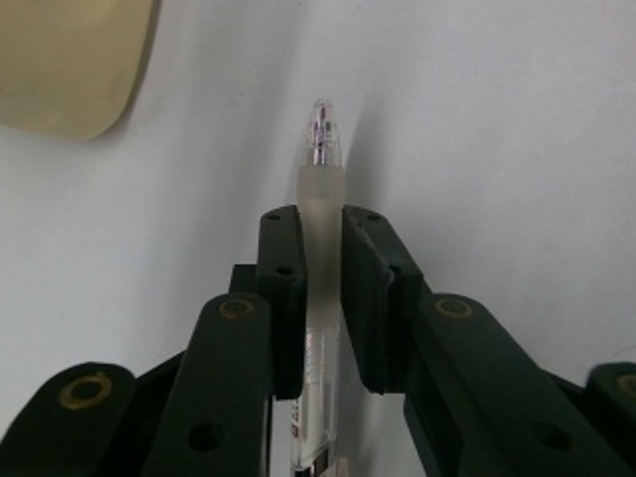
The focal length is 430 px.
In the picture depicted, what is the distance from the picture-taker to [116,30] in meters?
0.12

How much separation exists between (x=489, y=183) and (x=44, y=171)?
14.5 cm

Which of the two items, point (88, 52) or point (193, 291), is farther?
point (193, 291)

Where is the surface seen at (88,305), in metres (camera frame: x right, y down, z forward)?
(-0.079, 0.023, 0.142)

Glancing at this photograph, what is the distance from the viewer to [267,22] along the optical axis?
0.13 metres

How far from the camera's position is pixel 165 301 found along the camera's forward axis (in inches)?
5.35

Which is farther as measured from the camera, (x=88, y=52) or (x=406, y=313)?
(x=88, y=52)

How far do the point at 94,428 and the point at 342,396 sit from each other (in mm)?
82

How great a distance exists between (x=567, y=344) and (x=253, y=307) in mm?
86

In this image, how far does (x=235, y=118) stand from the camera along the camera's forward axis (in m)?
0.13

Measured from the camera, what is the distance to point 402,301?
2.93 inches

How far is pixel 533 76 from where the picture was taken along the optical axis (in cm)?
11.3

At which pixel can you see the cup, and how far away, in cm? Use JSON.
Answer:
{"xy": [6, 60], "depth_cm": 8.9}

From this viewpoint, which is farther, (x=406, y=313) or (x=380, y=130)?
(x=380, y=130)

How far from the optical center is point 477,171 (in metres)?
0.12

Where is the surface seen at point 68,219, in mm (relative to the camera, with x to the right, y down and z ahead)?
(-87, -7, 144)

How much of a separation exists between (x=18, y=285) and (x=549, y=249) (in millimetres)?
171

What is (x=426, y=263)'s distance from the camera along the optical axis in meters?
0.12

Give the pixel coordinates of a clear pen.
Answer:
[320,209]
